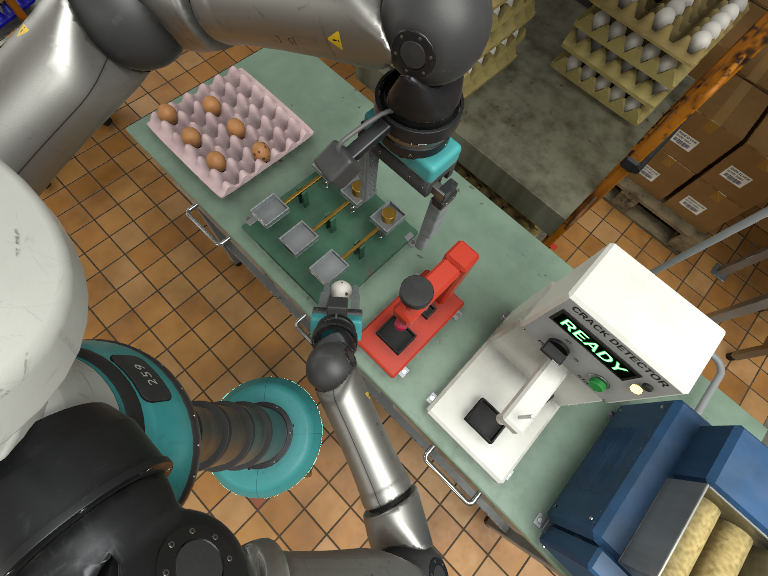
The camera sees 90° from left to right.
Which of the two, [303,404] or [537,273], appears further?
[303,404]

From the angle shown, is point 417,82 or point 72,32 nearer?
point 417,82

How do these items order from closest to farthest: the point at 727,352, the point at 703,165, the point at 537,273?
1. the point at 537,273
2. the point at 703,165
3. the point at 727,352

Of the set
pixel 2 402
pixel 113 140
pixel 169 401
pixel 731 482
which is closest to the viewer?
pixel 2 402

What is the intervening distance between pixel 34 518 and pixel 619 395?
26.73 inches

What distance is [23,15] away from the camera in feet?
4.872

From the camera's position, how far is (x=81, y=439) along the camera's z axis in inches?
10.36

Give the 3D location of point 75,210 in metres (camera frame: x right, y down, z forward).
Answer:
(-1.455, -0.366, 1.826)

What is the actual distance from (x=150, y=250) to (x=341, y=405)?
1.682 meters

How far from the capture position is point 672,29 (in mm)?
907

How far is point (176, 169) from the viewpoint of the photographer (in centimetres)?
96.4

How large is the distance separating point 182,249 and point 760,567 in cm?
201.9

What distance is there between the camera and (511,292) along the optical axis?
923 millimetres

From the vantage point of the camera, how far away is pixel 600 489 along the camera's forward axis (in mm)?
671

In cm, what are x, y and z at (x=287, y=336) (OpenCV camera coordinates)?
(-42.4, 21.3, 170.2)

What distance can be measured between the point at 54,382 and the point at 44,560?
0.182 metres

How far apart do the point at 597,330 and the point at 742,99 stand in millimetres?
1845

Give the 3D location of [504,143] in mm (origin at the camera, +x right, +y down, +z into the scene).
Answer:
(315, -378, 1013)

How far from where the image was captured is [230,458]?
76.4cm

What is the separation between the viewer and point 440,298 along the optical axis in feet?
2.758

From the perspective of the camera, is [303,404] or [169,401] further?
[303,404]

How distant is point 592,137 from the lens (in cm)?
104.5

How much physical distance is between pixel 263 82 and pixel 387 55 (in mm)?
1008
